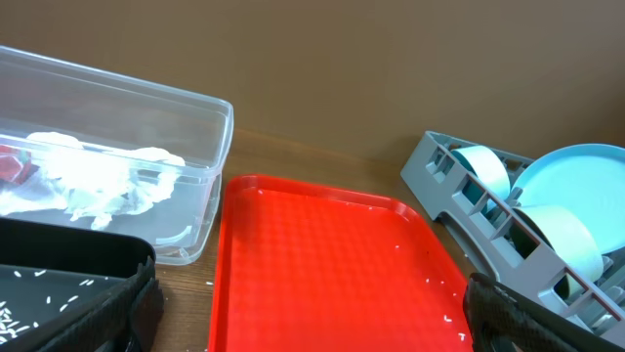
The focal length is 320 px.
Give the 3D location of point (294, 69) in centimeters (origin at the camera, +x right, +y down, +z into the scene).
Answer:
(-3.2, -18.9, 55.6)

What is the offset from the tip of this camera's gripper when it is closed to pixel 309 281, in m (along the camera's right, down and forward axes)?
(-0.003, 0.074, 0.235)

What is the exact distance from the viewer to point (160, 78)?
1.772 feet

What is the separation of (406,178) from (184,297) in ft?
1.530

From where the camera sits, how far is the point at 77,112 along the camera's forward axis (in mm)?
384

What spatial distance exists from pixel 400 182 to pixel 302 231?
0.294 metres

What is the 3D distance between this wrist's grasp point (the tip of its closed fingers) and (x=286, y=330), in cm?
20.6

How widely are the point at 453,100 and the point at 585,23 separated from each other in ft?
0.842

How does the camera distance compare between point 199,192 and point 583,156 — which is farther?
point 583,156

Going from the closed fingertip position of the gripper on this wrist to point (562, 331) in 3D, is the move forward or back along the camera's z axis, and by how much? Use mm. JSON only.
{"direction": "back", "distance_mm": 35}

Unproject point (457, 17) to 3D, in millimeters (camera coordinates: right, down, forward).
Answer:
(248, -274, 537)

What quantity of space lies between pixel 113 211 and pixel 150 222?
3.7cm

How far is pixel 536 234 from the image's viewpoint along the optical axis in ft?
1.193

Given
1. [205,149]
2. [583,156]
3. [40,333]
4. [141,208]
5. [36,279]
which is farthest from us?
[583,156]

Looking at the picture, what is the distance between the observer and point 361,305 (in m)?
0.324

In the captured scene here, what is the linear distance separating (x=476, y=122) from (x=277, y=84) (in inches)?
16.23

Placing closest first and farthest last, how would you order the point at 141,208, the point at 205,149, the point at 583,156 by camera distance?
the point at 141,208 < the point at 205,149 < the point at 583,156

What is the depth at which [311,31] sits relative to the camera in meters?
0.525

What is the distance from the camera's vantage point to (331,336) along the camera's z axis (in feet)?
0.928

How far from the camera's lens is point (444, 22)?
0.540 metres

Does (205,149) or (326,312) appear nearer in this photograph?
(326,312)

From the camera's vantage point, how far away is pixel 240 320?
271 millimetres

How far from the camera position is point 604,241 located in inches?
16.84

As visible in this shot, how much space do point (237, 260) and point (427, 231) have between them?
0.282 meters

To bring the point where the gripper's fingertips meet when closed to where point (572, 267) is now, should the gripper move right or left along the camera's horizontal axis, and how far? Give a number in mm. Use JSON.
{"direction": "right", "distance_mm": 271}

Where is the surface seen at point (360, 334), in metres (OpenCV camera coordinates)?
(0.045, 0.146, 0.294)
